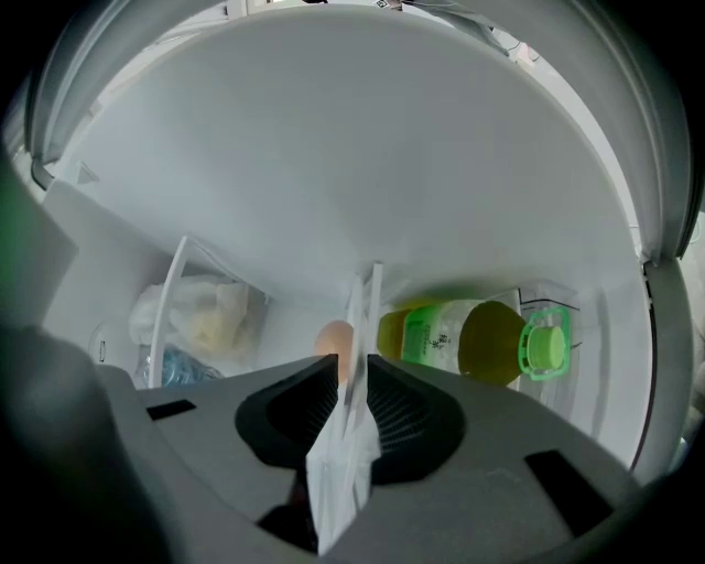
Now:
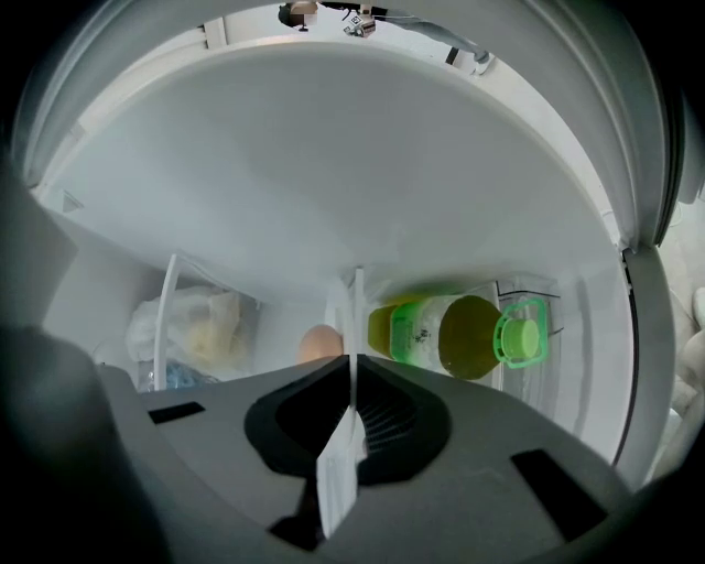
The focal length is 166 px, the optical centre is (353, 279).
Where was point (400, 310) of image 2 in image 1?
[415, 313]
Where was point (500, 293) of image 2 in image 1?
[522, 301]
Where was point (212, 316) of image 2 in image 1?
[218, 306]
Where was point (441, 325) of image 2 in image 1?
[462, 331]
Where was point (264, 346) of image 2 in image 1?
[270, 342]
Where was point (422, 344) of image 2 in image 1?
[440, 350]
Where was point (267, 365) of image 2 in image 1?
[270, 361]
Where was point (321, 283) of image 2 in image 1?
[334, 279]
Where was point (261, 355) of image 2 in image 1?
[266, 351]
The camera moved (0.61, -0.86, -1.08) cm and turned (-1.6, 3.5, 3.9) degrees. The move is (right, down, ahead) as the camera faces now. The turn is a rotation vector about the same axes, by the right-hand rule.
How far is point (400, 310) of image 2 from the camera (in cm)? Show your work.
In image 1: (415, 313)
Lens distortion: small
Without the rotation = (415, 313) rotated by (1.6, -3.5, -3.9) degrees = (405, 304)
Shift in y = 304 - 310 = -6 px, too small to triangulate
Depth by eye ≈ 21.3 cm
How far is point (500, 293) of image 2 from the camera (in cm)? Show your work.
In image 1: (522, 301)
Lens distortion: too large to triangulate
Depth by eye ≈ 15.9 cm
